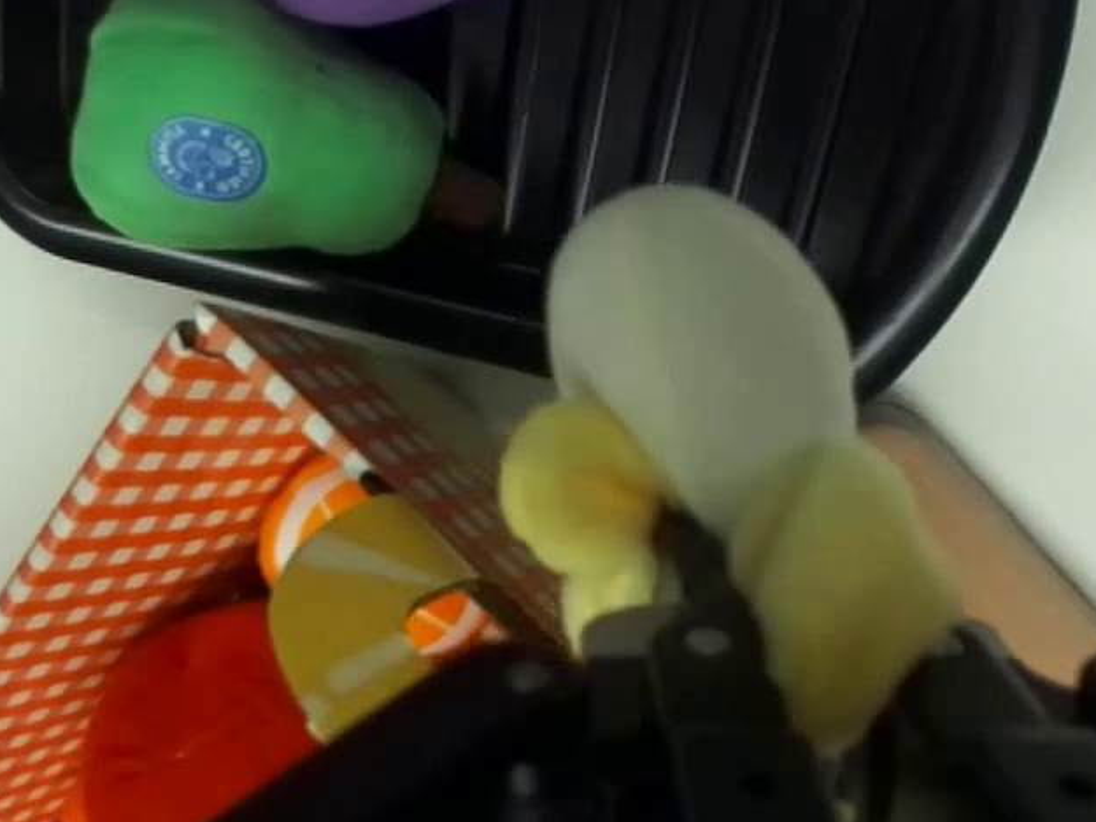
Question: Using clock directions with 12 straight ahead, is the green toy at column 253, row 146 nearer 9 o'clock or 3 o'clock for someone behind the camera facing the same way?
Answer: 9 o'clock

Question: Which side of the image centre is crowded by the black tray at column 774, row 23, left or right?
Answer: right

Question: Shove the green toy toward the banana plushy: does it go right or left in this picture?
Answer: right

Question: To grab the black tray at column 774, row 23, should the gripper move toward the right or left side of the image?
Answer: right

Question: With only the camera's flash as light, would the green toy receive less flash light than the banana plushy?
Answer: yes

Question: Someone says the banana plushy is nearer to the camera than the green toy. Are they right?
Answer: yes

